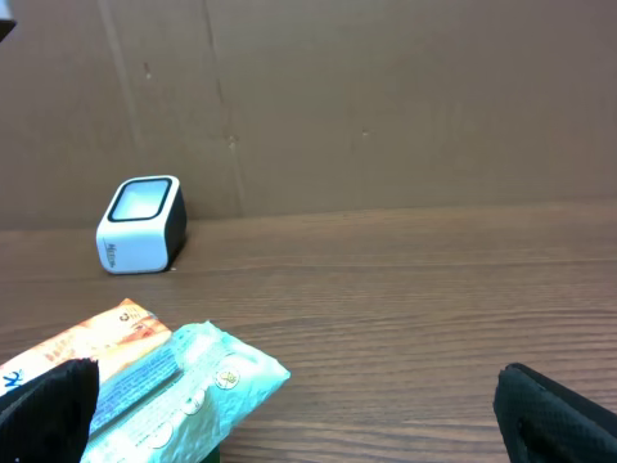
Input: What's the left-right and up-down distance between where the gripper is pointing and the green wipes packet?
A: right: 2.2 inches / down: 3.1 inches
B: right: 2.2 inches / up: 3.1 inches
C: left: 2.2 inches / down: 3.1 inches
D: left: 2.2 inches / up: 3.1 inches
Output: C
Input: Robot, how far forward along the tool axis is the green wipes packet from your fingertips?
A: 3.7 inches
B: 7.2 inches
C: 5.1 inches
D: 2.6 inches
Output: D
